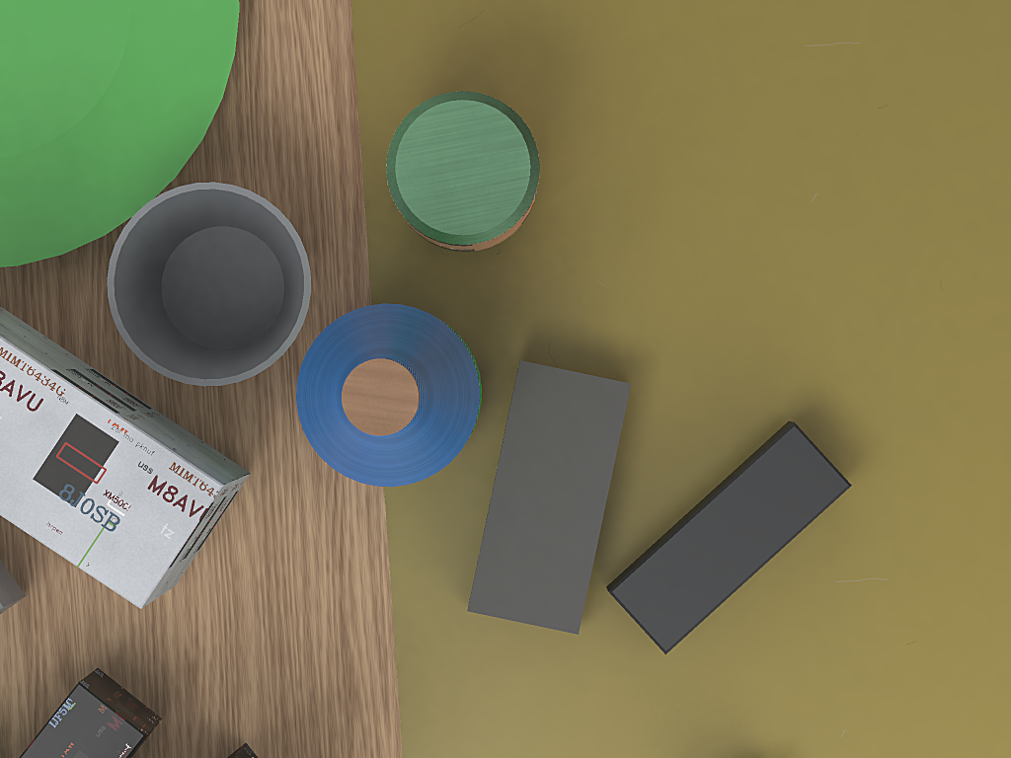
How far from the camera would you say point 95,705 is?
1.944 metres

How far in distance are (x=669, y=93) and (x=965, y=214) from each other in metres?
0.145

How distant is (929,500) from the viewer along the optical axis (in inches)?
80.18

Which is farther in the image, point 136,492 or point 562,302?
point 562,302

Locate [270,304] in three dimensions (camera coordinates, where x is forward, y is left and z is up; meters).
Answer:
(2.032, 0.107, 0.034)

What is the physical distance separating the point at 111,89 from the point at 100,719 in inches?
11.52

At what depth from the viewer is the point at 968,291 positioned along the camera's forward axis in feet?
6.680

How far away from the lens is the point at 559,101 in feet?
6.679

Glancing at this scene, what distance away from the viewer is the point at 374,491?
6.680 feet

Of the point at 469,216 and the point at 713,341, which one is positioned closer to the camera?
the point at 469,216

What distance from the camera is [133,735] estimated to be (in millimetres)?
1944

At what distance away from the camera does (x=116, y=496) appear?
183.8cm

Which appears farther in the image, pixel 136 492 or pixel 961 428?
pixel 961 428

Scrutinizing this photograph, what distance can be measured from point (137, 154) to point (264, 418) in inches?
5.24

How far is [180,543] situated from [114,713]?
13.7cm

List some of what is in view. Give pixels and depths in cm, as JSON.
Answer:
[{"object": "cup", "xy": [208, 283], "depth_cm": 203.2}]

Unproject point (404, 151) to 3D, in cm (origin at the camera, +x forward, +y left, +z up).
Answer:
(191.4, 4.3, 9.7)

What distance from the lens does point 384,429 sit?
1735 millimetres
